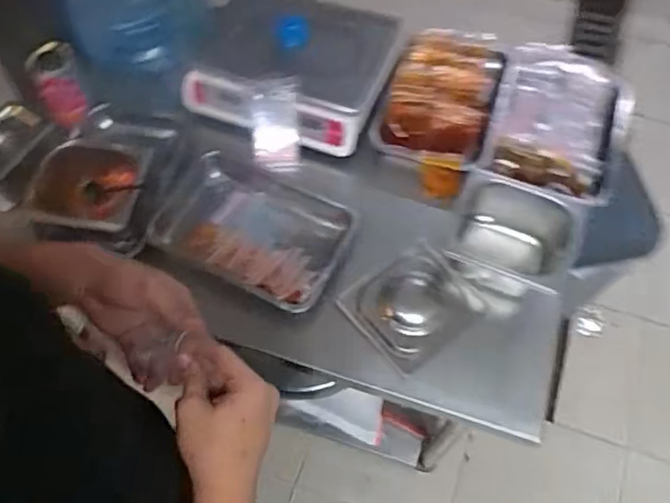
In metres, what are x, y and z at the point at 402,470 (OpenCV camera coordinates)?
(0.183, 0.598, 1.661)

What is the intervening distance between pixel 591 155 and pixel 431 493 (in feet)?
3.28

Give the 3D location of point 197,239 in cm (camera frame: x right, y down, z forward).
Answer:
(-22.2, -1.9, 95.6)

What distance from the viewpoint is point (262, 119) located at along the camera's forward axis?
3.394 ft

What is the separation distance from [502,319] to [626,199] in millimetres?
558

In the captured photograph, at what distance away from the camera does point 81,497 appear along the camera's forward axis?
23.29 inches

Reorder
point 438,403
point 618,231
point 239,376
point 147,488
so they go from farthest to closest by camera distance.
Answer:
point 618,231, point 438,403, point 147,488, point 239,376

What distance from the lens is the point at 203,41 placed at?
1.09 metres

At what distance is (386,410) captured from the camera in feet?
5.11

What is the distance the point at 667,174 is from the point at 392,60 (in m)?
1.59

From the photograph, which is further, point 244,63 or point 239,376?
point 244,63

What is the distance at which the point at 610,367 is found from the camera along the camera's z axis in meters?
1.78

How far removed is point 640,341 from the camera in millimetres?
1811

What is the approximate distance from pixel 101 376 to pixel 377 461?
1203mm

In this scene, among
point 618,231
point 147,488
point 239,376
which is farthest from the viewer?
point 618,231

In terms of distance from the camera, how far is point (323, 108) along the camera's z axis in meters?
1.00

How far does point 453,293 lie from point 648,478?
1.10m

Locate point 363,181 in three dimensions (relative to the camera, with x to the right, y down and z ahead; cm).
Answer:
(4.9, -12.2, 105.2)

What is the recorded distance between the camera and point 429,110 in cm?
108.4

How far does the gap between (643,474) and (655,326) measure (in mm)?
433

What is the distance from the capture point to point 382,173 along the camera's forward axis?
1052 mm

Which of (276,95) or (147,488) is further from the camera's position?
(276,95)
